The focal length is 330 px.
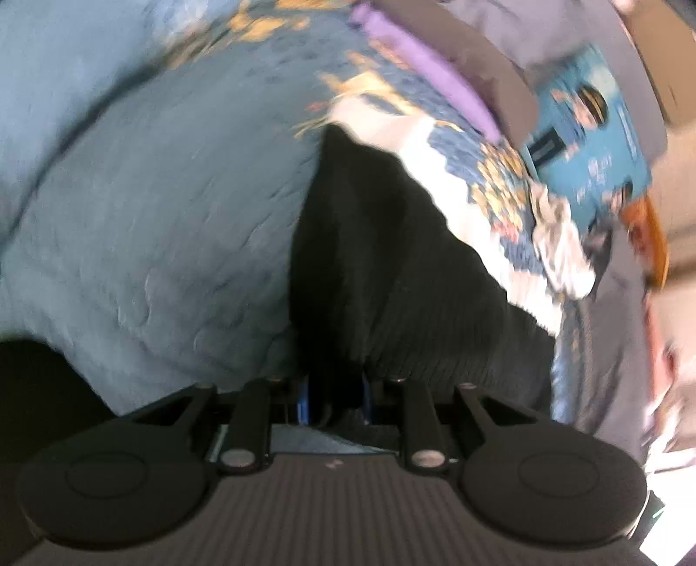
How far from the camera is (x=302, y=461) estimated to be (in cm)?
6.0

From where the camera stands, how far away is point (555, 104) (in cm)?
45.6

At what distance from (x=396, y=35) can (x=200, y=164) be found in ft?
0.981

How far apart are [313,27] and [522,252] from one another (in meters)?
0.339

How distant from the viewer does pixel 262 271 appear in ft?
0.510

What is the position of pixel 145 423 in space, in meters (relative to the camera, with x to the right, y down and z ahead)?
(-0.050, 0.036, 0.071)

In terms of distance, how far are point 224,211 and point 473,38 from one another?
35.1 centimetres

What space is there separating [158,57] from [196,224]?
16.9 centimetres

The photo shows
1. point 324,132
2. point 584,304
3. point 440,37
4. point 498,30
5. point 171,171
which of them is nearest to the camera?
point 171,171

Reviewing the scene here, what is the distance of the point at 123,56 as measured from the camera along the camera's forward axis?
0.156 m

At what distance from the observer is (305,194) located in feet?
0.587

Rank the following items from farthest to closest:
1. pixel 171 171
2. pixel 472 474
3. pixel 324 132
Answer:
pixel 324 132 → pixel 171 171 → pixel 472 474

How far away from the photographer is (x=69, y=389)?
0.327 ft

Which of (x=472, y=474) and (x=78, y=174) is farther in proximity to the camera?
(x=78, y=174)

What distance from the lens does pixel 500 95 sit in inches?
12.08

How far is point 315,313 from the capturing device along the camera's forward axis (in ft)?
0.490

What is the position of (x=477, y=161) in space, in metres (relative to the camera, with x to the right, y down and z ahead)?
(0.162, -0.140, 0.327)

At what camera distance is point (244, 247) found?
0.154 meters

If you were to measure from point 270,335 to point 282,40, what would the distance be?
0.245m

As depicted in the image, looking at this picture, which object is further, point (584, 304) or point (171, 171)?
point (584, 304)

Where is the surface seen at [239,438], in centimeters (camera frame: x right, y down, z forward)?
(-2.1, 3.4, 6.7)

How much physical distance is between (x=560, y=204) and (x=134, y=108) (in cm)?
65.1

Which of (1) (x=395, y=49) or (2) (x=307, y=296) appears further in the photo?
(1) (x=395, y=49)
